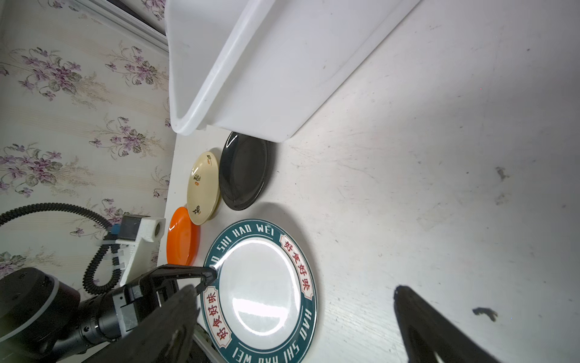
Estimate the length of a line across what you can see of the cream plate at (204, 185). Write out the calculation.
True size: about 15.1 cm
Edges: (203, 153), (203, 223)
Size in the image = 223 - 153 = 70 px
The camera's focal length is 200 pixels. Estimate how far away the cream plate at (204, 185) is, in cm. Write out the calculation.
Distance from the camera = focal length * true size / size in the image = 200 * 15.1 / 70 = 43.1 cm
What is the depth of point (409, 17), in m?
0.210
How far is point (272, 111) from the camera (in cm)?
22.6
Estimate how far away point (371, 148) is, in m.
0.219
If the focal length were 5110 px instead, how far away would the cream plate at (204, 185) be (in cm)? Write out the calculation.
Distance from the camera = focal length * true size / size in the image = 5110 * 15.1 / 70 = 1102.3 cm
